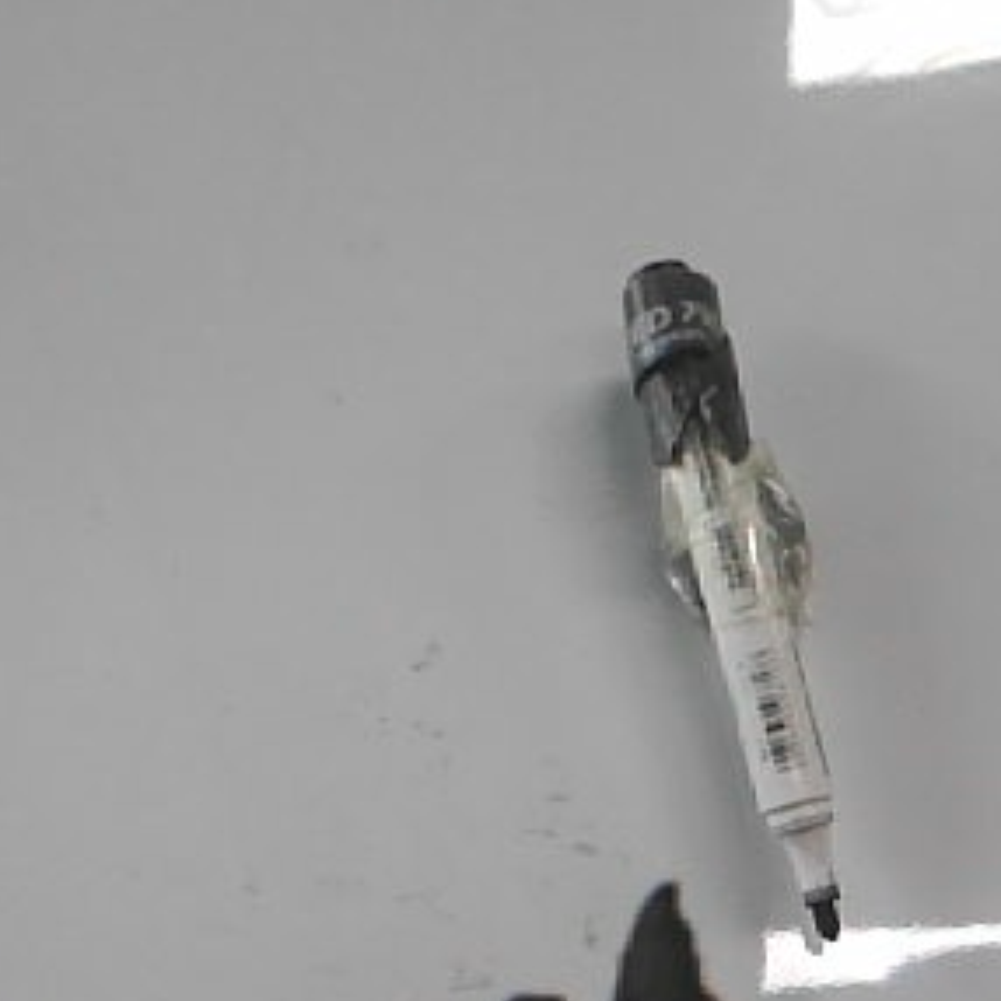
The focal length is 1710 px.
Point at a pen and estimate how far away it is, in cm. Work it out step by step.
Position in the image: (736, 547)
Opposite edges: (643, 270), (832, 835)
Size in pixels = √((832 − 643)² + (835 − 270)²) = 596 px
Real size ≈ 11.7 cm
Depth = focal length × real size ÷ size in pixels = 1710 × 11.7 ÷ 596 = 33.6 cm
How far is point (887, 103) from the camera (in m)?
0.376
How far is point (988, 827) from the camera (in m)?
0.345
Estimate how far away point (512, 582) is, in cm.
35.9
